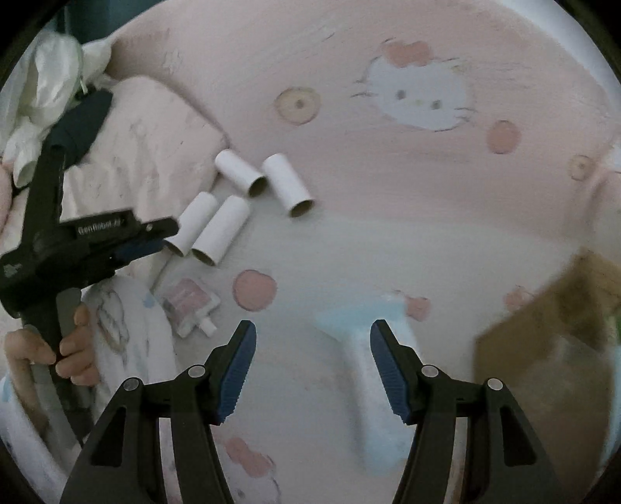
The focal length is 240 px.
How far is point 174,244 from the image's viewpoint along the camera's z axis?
28.2cm

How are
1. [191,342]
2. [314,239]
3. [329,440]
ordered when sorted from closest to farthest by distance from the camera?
[329,440] < [191,342] < [314,239]

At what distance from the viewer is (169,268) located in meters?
0.293

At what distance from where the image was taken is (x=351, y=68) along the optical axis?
0.848ft

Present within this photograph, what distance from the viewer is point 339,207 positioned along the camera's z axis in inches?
13.48

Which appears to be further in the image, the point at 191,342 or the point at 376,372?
the point at 191,342

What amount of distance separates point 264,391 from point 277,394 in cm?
1.3

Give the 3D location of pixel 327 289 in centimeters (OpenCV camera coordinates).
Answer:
(1.8, 3.4, 27.4)

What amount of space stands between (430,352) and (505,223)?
29.0 cm

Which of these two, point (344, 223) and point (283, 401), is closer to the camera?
point (283, 401)

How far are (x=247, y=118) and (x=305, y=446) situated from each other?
17.03 inches

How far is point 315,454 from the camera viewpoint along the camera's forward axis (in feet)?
0.576

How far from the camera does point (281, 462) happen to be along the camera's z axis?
0.559 feet

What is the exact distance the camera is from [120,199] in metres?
0.264

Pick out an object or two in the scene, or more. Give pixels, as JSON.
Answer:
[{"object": "cardboard box", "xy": [550, 333]}, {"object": "blue packet", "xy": [372, 372]}]

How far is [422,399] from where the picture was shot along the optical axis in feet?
0.214

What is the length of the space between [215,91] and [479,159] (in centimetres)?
45.6

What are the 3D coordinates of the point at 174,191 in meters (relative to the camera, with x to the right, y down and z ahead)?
(-0.215, -0.107, 0.319)
